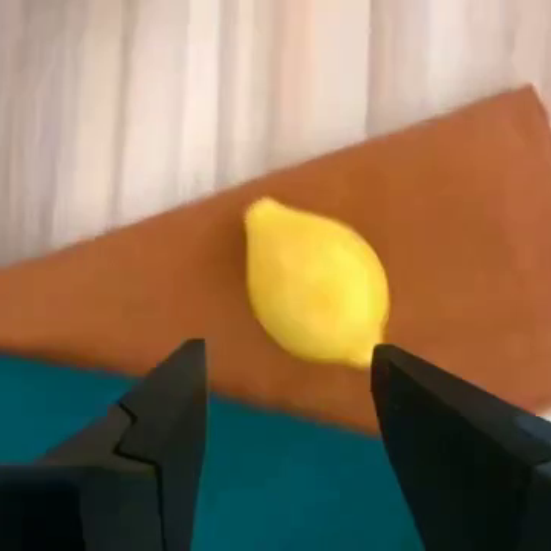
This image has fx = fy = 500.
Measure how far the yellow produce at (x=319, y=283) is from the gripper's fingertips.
approx 5.4 centimetres
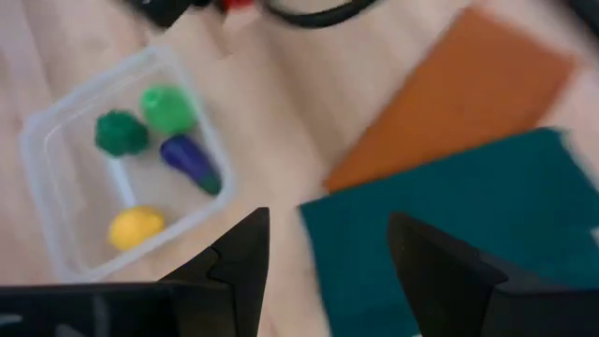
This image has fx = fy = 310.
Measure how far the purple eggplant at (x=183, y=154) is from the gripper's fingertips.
approx 21.7 centimetres
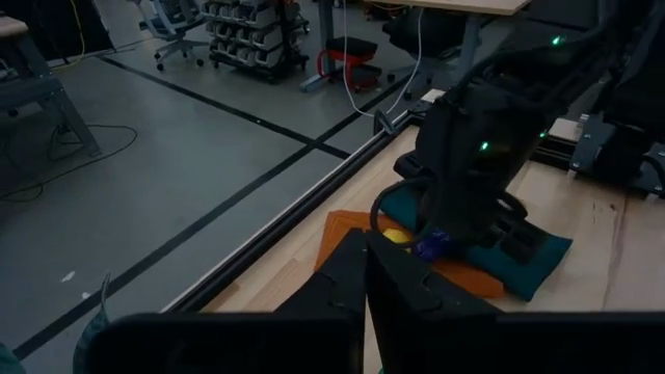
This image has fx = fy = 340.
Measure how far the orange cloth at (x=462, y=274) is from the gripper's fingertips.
approx 35.9 centimetres
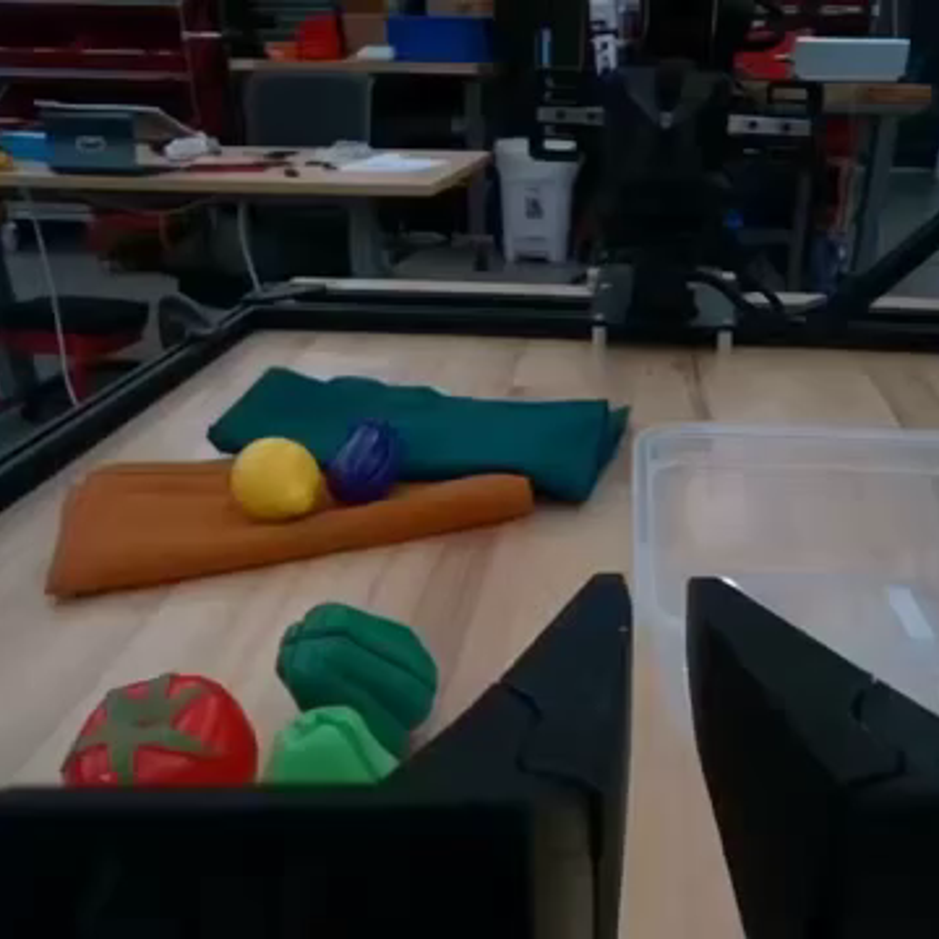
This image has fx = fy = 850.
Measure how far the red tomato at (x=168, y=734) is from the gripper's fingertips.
approx 20.7 centimetres
